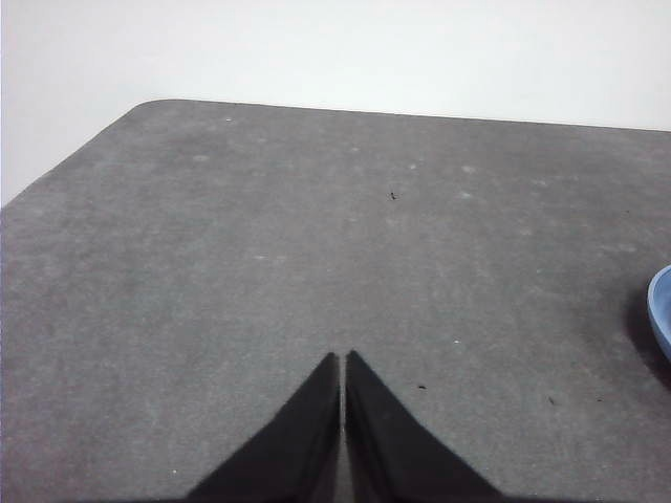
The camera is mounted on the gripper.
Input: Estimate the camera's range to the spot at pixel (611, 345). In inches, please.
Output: Approx. 12.2 inches.
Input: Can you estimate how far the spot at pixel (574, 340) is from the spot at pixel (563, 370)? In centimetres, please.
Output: Approx. 3.3 centimetres.
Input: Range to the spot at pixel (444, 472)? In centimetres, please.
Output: Approx. 7.1 centimetres.
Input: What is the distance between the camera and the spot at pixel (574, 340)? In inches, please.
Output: Approx. 12.3 inches.
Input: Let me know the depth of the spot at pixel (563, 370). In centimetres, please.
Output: Approx. 28.9 centimetres.
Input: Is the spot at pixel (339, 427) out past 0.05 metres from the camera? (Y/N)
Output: Y.
